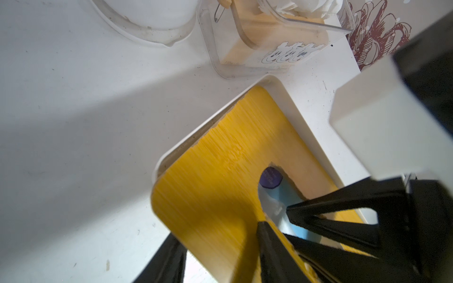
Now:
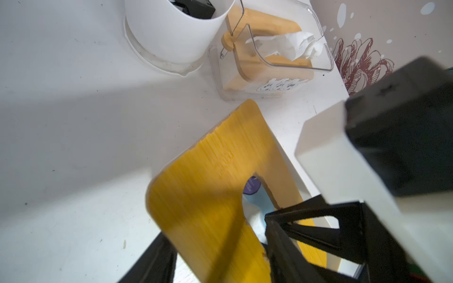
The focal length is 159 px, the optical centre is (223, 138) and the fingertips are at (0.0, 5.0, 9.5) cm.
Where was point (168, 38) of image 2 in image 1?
out of view
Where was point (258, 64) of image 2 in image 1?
[264, 25]
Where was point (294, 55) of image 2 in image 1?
[314, 4]
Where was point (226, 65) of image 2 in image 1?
[222, 34]
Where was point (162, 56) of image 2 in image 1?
[140, 19]
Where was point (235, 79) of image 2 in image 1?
[235, 48]
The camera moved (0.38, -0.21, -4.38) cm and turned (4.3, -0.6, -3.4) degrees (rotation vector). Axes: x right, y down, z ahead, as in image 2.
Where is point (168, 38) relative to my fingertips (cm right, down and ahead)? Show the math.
Same point in image 1: out of view, so can't triangulate
Depth by eye ~ 17.8 cm
Right of the camera ~ -6.2 cm
Down from the camera ~ -10.4 cm
Offset = (right, down, depth) - fingertips = (-6.2, -10.4, 17.8) - (0.0, 5.0, 9.5) = (-6.2, -15.4, 8.3) cm
Between the fingers? no
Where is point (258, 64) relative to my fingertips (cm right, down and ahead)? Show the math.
Same point in image 1: (264, 25)
Lens distortion: small
Without the rotation = (264, 25) rotated by (-4.3, 0.6, 3.4) degrees = (270, 44)
Shift in y = 44 - 64 = -20 px
Pixels from centre = 44 - 138 = -94 px
Depth = (focal length * move down - pixels from centre * move ahead) / shift = (159 * (-0.21) - (-94) * (-4.38)) / (-20) = (-33.39 - 411.72) / (-20) = -445.11 / (-20) = 22.3 cm
Right of the camera ~ 4.8 cm
Down from the camera ~ -9.7 cm
Offset = (right, down, depth) - fingertips = (4.8, -9.7, 22.3) - (0.0, 5.0, 9.5) = (4.8, -14.7, 12.8) cm
Between the fingers? no
